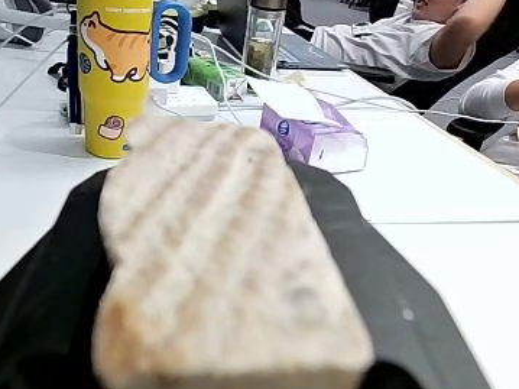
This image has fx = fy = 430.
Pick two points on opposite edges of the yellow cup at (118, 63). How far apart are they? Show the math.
Actual span ≈ 13.2 cm
Edge pixels: (79, 65), (186, 62)
Span in the image = √((186 - 79)² + (65 - 62)²) = 107 px
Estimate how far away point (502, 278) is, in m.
0.40
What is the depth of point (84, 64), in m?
0.48
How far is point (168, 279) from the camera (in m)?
0.06
